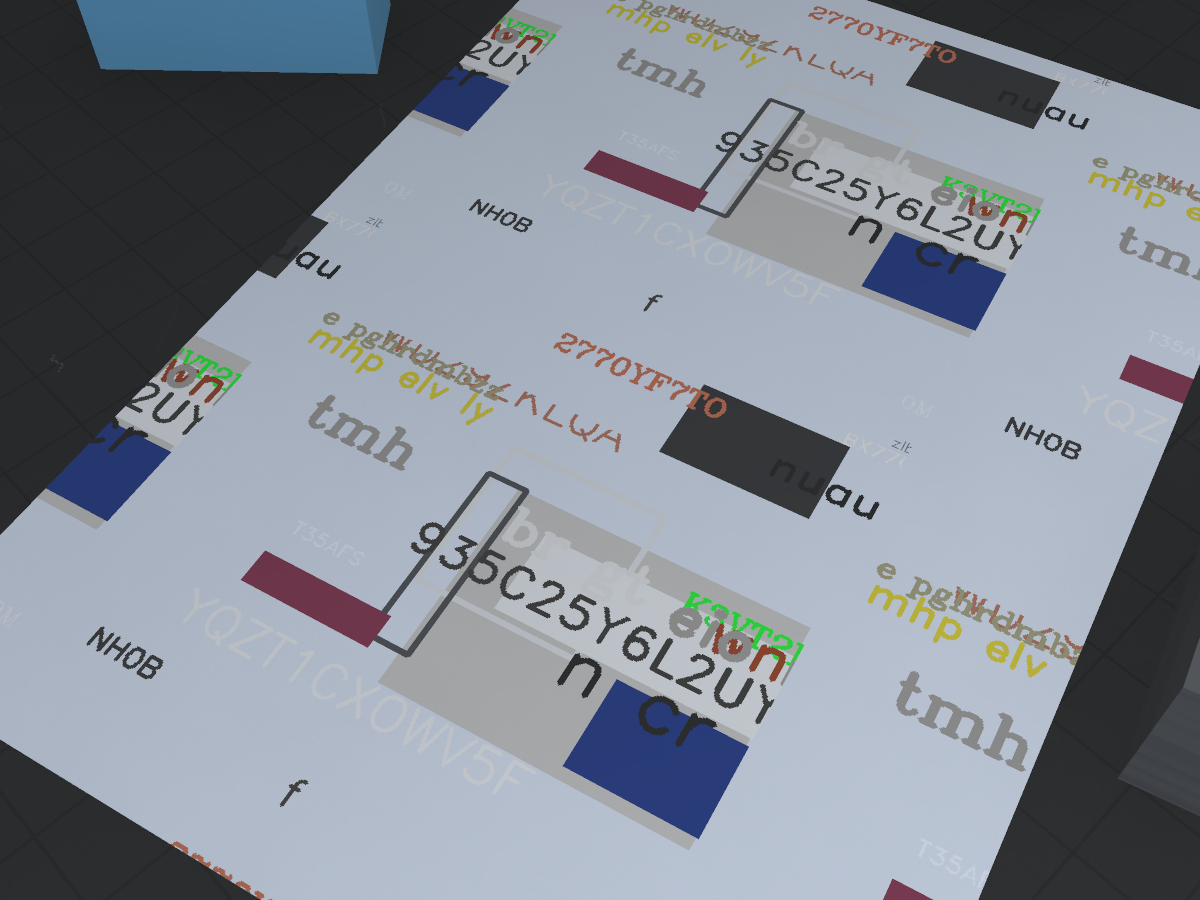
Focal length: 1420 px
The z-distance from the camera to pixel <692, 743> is 27 centimeters.
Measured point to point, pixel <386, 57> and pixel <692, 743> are 22 centimeters apart.
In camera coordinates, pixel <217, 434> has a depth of 32 centimeters.
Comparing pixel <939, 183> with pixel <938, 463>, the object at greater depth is pixel <939, 183>.
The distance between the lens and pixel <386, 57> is 40 centimeters.
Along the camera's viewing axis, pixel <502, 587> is 30 centimeters out.
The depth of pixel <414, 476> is 31 centimeters.
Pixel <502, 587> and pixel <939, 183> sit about 16 centimeters from each other.
